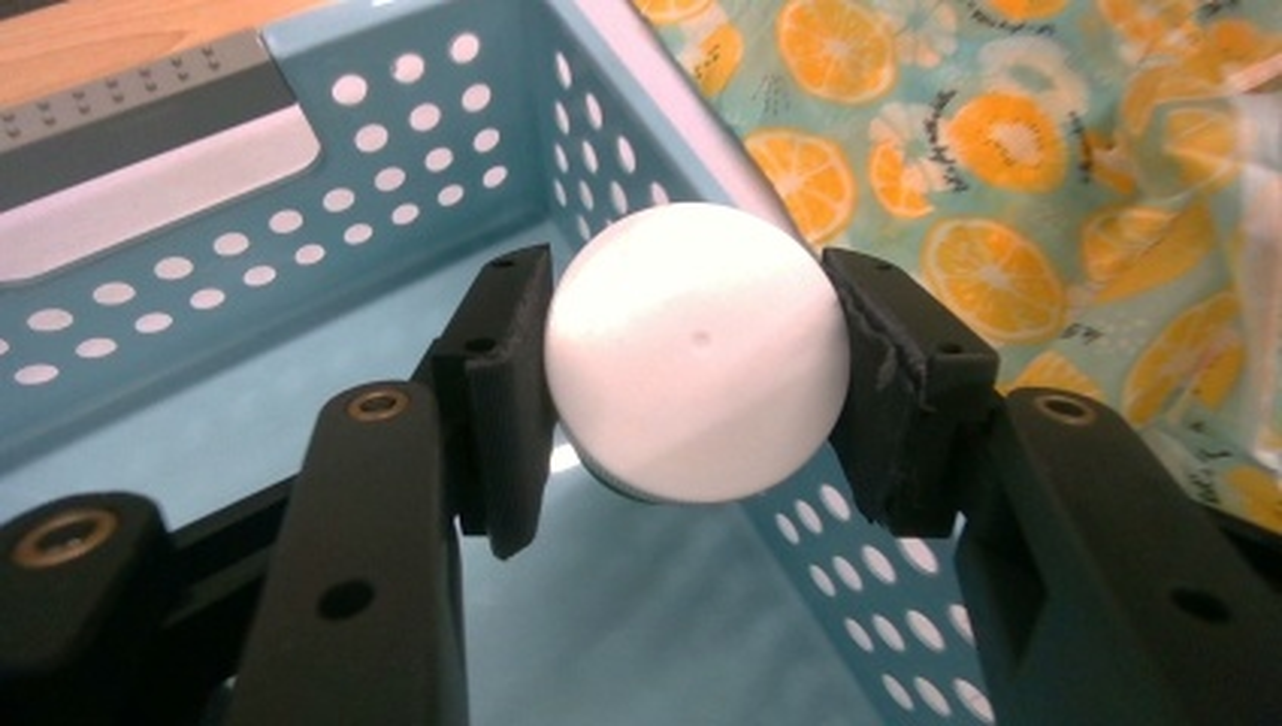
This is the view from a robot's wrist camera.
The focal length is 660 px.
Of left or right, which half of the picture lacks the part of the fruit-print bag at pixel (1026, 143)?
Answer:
left
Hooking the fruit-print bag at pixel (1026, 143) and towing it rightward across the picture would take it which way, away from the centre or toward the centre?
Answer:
away from the centre
